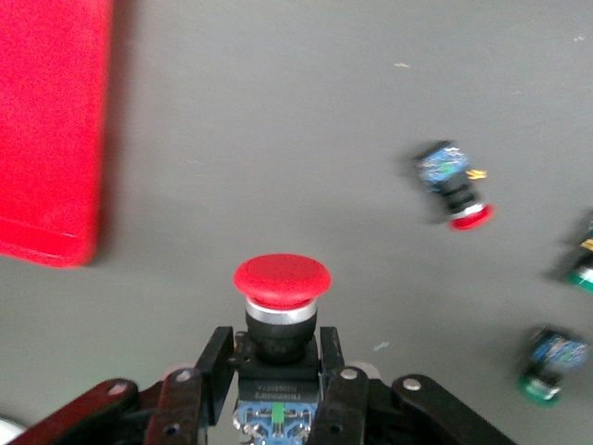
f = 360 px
The real-world width of the red-capped button seen at (281,282) is close to 1.5 in.
Between the red tray seen at (54,41) and the red-capped button seen at (281,282), the one lying at greater depth is the red tray.
